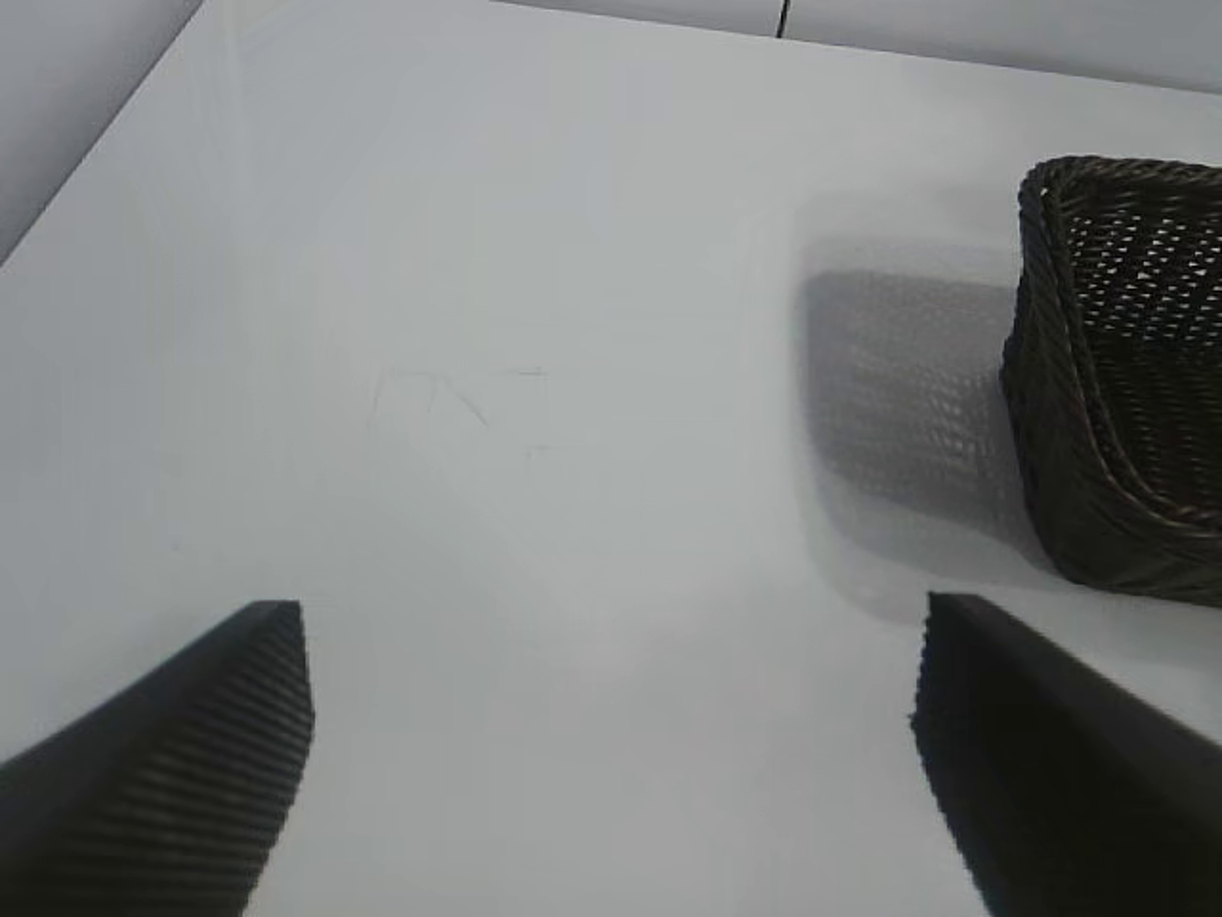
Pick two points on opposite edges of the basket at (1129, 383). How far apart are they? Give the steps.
True size: about 19.5 cm
Edge pixels: (1111, 159), (1111, 591)
Size in pixels = 591 - 159 = 432 px
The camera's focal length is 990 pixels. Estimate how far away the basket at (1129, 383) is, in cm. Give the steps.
Depth = focal length * true size / size in pixels = 990 * 19.5 / 432 = 44.7 cm
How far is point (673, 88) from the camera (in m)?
0.595
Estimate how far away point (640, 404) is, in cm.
45.1
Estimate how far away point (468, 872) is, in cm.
32.3
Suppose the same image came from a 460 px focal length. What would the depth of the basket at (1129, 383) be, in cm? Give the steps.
Depth = focal length * true size / size in pixels = 460 * 19.5 / 432 = 20.8 cm
